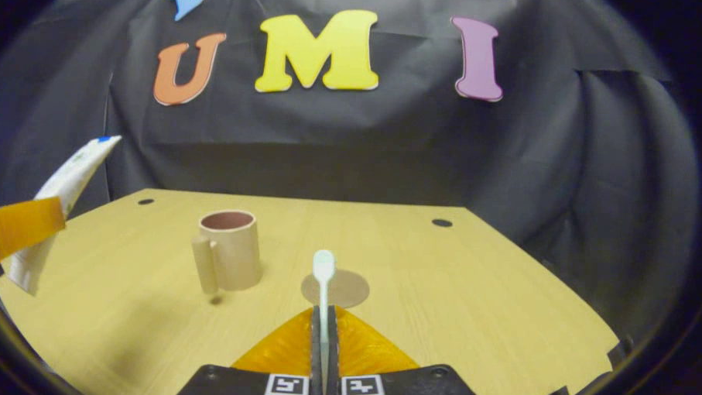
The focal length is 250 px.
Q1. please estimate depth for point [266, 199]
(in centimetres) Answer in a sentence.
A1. Measured from the camera, point [266, 199] is 70.6cm away.

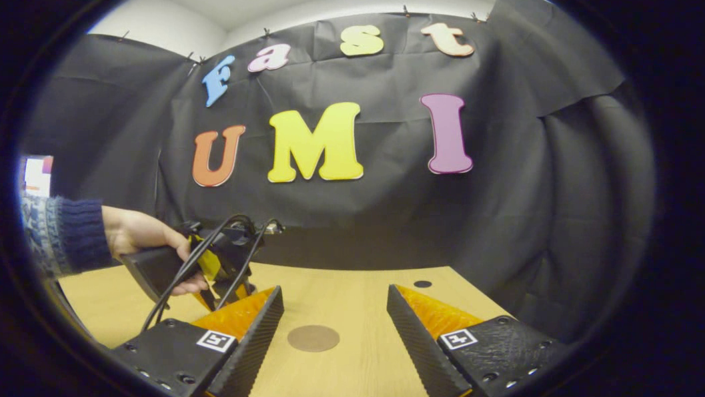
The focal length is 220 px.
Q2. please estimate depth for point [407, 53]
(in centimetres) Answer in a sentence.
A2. Measured from the camera, point [407, 53] is 68.5cm away.

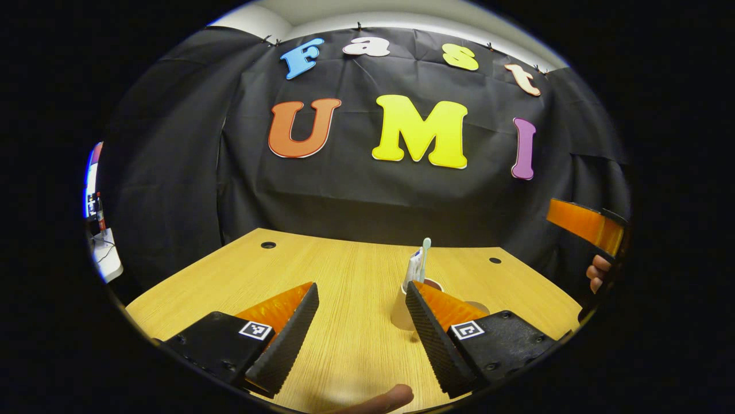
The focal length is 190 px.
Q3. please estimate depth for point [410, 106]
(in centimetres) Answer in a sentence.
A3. Measured from the camera, point [410, 106] is 54.6cm away.

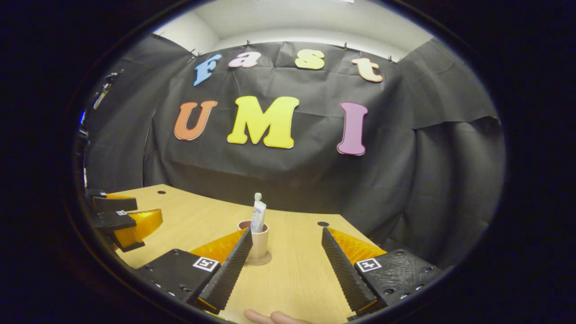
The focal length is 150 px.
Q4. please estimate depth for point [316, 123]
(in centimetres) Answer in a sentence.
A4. Measured from the camera, point [316, 123] is 68.9cm away.

